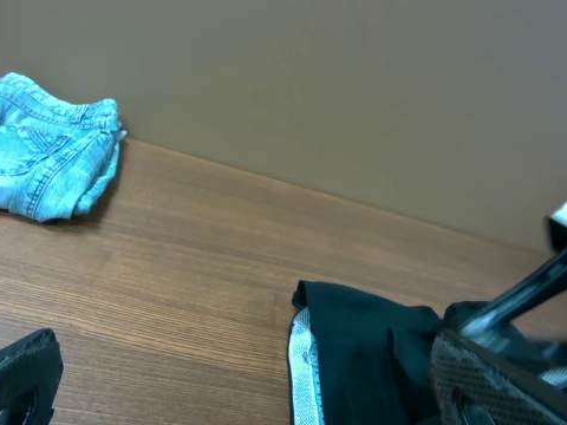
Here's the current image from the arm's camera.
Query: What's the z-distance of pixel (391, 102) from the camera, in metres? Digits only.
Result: 0.572
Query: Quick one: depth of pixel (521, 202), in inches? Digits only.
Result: 26.7
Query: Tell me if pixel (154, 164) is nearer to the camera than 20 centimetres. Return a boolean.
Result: false
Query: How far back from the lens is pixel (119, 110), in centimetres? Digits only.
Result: 55.3
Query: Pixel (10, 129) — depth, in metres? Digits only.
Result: 0.428
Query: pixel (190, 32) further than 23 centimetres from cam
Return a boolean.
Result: true
